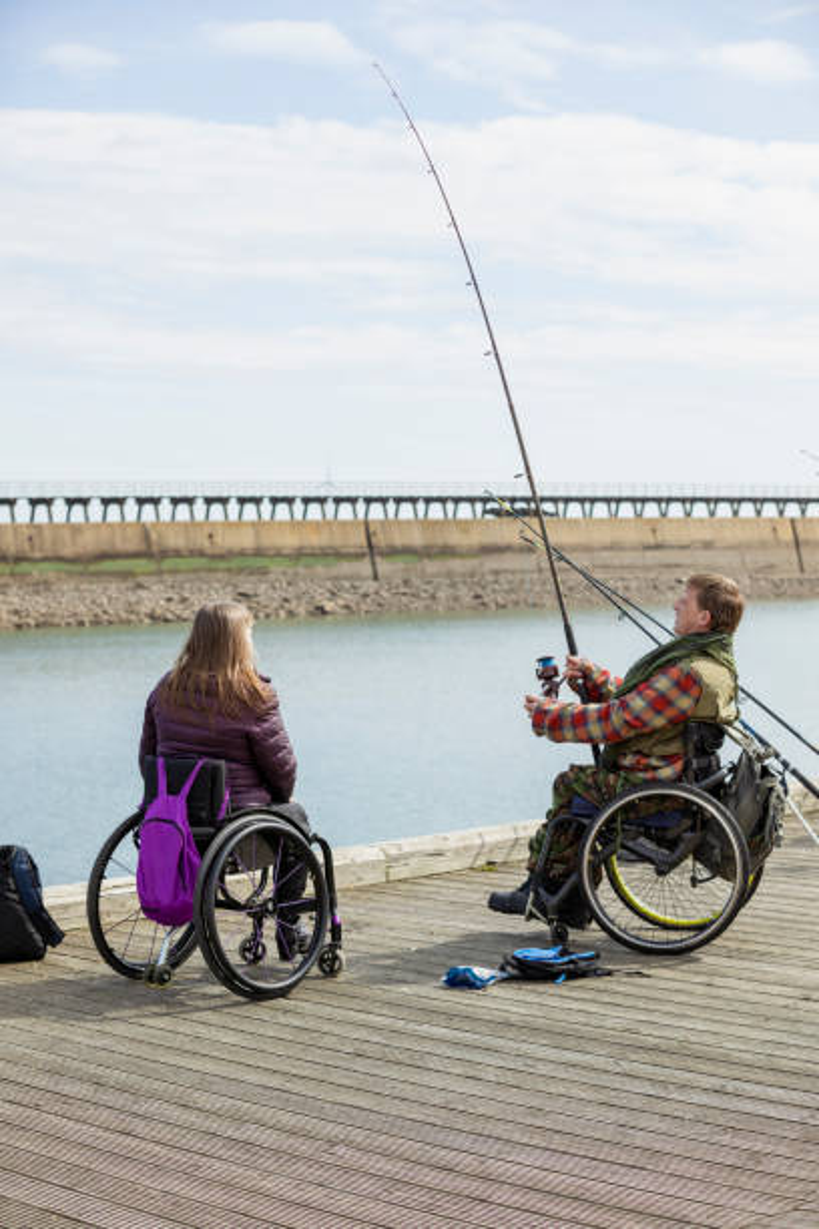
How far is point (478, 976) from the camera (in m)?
4.46
